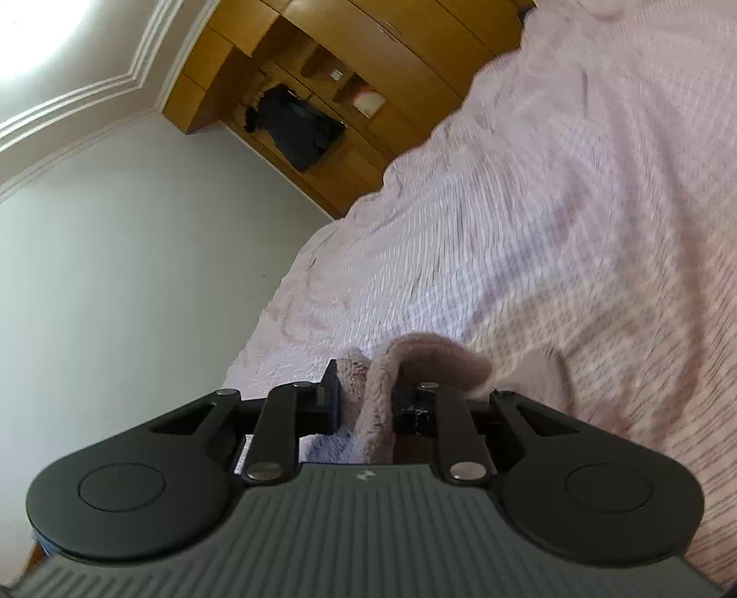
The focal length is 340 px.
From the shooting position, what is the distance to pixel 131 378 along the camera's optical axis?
1.890 m

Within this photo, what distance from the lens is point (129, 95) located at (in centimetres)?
235.0

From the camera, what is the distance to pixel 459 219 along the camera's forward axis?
0.537m

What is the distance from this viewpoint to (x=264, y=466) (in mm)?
58

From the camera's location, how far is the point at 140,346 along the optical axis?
202.3 cm

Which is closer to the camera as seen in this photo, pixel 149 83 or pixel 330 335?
pixel 330 335

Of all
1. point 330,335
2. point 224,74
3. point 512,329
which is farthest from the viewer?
point 224,74

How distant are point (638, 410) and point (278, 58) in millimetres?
3812

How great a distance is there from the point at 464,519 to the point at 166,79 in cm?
408.4

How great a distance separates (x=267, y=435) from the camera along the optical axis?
0.226ft

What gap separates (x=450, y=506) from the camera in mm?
49

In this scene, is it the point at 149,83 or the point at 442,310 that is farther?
the point at 149,83

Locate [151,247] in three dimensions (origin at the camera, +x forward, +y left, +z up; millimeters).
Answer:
(2380, 1687, 391)

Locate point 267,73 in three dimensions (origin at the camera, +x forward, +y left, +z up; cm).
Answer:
(299.9, 100.3, 235.4)

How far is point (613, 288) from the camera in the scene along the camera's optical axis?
195 millimetres

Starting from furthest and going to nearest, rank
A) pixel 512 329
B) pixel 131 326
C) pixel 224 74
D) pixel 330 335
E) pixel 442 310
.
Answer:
pixel 224 74
pixel 131 326
pixel 330 335
pixel 442 310
pixel 512 329

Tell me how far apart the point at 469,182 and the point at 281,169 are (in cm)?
363.7

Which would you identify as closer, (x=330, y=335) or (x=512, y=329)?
(x=512, y=329)

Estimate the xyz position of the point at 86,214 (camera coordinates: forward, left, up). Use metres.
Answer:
(2.032, 2.188, 0.649)

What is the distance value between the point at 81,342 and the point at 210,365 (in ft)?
3.248

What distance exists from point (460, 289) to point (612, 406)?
220 millimetres

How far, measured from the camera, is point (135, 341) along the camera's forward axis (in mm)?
2017

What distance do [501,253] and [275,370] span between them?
24.58 inches
